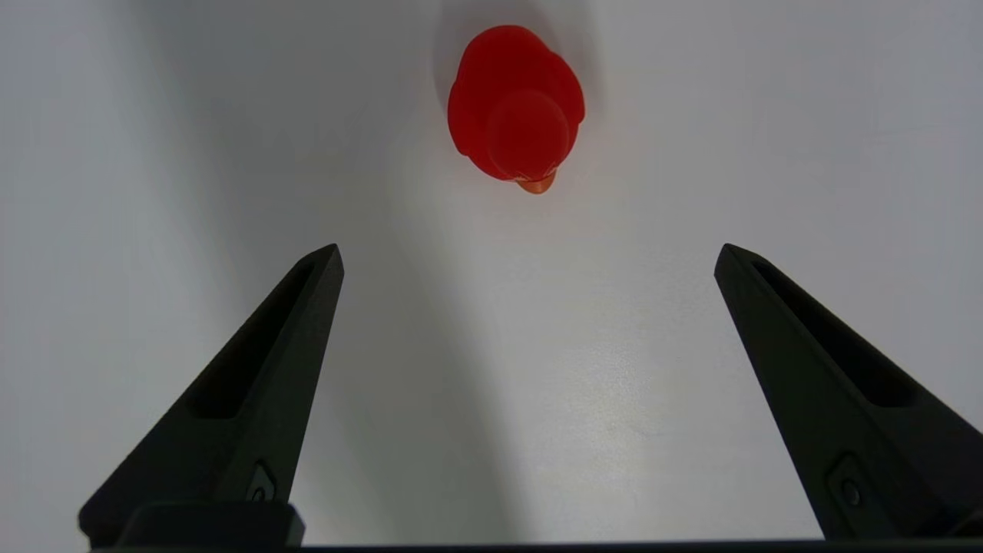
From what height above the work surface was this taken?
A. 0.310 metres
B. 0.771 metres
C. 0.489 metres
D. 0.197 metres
D. 0.197 metres
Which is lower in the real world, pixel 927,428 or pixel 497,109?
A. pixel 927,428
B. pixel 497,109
B. pixel 497,109
